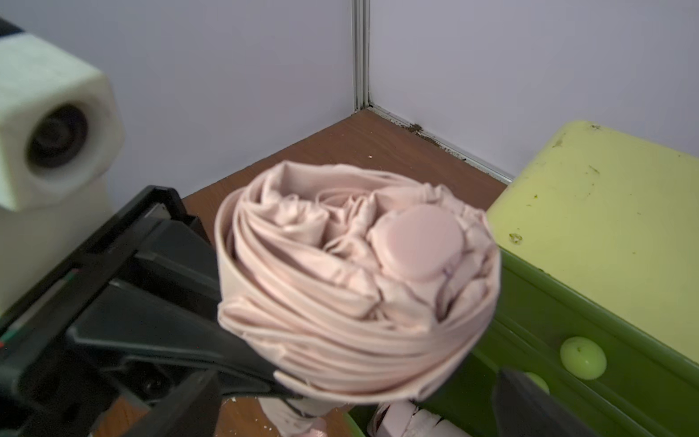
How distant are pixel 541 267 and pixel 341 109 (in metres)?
0.711

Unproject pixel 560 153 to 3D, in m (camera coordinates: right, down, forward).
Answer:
(0.199, -0.058, 0.288)

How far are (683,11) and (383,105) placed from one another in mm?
519

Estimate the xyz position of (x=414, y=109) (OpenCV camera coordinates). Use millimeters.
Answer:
(152, -239, 704)

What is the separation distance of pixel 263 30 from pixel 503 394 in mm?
677

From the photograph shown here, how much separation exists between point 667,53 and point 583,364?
40.9 centimetres

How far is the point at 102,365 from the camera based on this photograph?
10.4cm

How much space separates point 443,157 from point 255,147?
43.7 centimetres

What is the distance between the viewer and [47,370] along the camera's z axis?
0.306 feet

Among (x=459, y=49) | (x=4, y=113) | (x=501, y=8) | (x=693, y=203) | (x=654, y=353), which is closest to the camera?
(x=4, y=113)

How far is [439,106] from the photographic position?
0.651 m

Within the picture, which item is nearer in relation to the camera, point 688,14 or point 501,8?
point 688,14

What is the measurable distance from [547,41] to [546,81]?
0.055 metres

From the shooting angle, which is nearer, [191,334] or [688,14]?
[191,334]

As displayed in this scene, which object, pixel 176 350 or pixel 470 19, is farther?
pixel 470 19

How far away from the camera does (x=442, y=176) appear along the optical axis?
0.643 metres

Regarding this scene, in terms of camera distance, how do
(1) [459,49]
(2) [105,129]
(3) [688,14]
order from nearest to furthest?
(2) [105,129], (3) [688,14], (1) [459,49]

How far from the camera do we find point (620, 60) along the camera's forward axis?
1.339 feet

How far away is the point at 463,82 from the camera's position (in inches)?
22.97

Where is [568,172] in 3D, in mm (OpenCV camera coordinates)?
(194, -39, 270)

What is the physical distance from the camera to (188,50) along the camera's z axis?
51.7cm

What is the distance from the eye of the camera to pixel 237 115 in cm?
63.3

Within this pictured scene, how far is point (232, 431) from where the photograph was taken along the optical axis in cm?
33.6
